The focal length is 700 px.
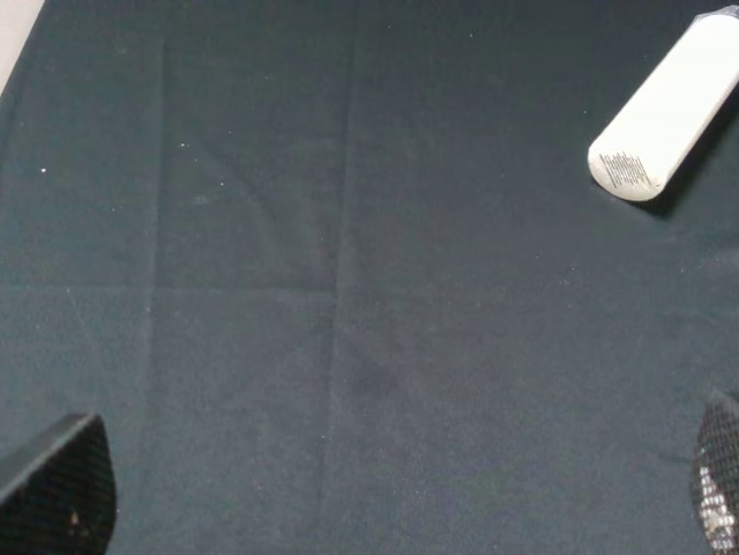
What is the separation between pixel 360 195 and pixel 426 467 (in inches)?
6.92

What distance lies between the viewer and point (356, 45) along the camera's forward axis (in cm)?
52.0

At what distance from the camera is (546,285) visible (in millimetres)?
415

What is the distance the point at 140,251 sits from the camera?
0.414 m

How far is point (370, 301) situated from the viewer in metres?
0.403

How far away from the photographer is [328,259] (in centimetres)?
41.7

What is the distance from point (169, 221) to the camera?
42.7 cm

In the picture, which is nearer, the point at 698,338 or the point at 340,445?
the point at 340,445

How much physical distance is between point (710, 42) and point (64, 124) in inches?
16.90

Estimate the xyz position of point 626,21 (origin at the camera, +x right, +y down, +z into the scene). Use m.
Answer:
(0.198, -0.194, 0.546)

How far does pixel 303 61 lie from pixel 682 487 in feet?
1.192

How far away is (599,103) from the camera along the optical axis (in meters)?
0.497

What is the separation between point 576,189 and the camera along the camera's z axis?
0.455 meters

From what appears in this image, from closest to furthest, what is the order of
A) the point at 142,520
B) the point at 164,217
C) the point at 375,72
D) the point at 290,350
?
the point at 142,520 → the point at 290,350 → the point at 164,217 → the point at 375,72

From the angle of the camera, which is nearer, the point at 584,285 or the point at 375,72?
the point at 584,285

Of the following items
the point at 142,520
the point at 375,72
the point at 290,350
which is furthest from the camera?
the point at 375,72

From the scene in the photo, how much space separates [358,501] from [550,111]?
298 mm

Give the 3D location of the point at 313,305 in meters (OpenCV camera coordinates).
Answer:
(-0.032, 0.018, 0.400)

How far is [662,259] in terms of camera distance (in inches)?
16.83

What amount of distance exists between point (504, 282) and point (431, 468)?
0.121 meters

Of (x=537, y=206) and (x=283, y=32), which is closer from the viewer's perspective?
(x=537, y=206)

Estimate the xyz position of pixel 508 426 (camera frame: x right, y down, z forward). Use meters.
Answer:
(0.073, 0.079, 0.367)

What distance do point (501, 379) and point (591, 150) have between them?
0.161 m
